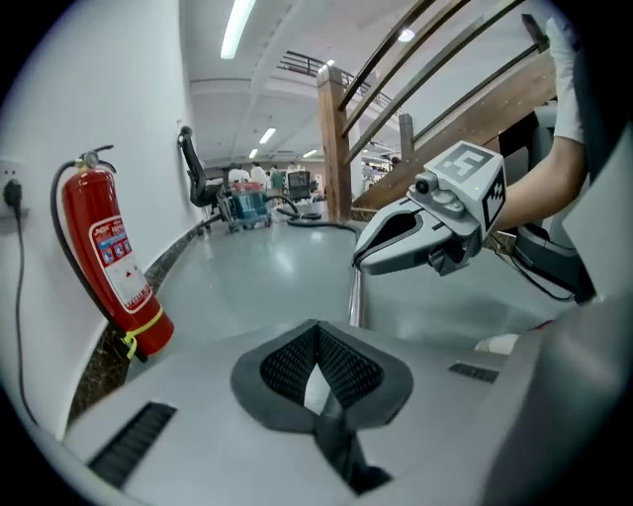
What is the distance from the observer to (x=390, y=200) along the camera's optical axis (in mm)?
961

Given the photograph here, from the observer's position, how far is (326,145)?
107.3 centimetres

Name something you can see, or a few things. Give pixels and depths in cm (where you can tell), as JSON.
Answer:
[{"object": "wooden stair railing", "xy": [423, 76]}, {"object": "office chair", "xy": [195, 169], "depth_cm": 113.9}]

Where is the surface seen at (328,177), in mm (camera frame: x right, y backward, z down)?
(106, -1188, -614)

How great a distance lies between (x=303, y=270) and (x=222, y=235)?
3.611 ft

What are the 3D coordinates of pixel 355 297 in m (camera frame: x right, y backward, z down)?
(0.106, -0.386, 0.130)

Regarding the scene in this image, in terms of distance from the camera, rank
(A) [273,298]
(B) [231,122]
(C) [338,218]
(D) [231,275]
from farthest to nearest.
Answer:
(B) [231,122] → (C) [338,218] → (D) [231,275] → (A) [273,298]

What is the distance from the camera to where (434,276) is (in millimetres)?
423

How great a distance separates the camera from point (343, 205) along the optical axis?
3.976 ft

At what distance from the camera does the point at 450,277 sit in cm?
40.1

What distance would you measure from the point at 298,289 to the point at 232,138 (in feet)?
18.84

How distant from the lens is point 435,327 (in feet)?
0.84

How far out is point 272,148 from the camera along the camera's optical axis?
5.12 meters

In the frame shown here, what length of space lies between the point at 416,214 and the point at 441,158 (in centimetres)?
8.4

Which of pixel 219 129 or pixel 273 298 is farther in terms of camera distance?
pixel 219 129

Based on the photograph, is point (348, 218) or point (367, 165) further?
point (367, 165)

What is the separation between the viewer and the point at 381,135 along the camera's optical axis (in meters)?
3.58

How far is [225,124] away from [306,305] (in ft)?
16.92
